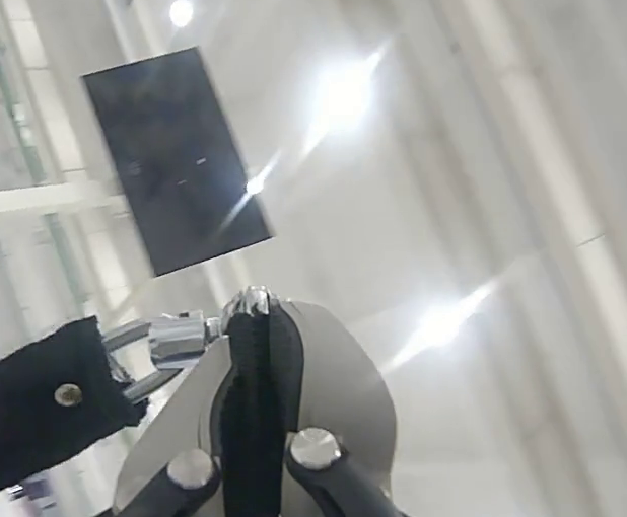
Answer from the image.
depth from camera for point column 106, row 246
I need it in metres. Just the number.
4.82

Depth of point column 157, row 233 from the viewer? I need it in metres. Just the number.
3.56

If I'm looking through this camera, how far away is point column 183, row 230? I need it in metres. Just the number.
3.71

